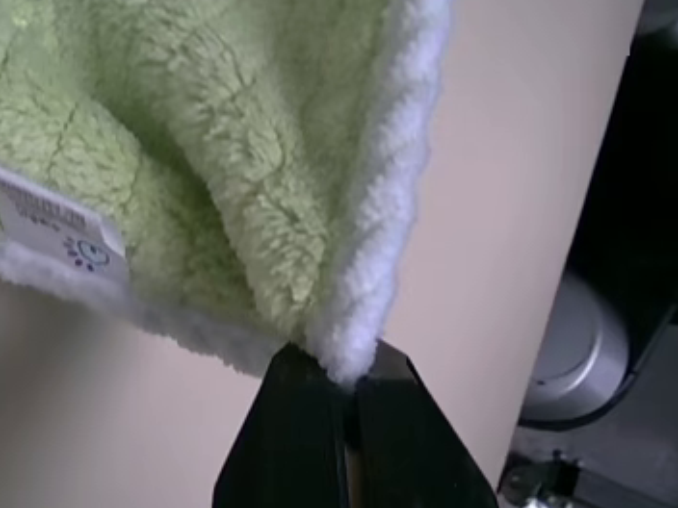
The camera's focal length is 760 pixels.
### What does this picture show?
It shows a close-up of a black gripper at the corner of a fuzzy green and white cloth above a pale surface.

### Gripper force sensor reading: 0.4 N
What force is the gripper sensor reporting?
0.4 N

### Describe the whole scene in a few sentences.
A dark gripper is at a corner of a fluffy light green cloth with a white border and a white printed tag. The cloth is over a plain, pale surface. To the right, past the edge of that surface, there is a dark area with a round silver-grey object.

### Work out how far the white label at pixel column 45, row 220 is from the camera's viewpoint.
approx. 154 mm

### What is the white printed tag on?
The fluffy green cloth.

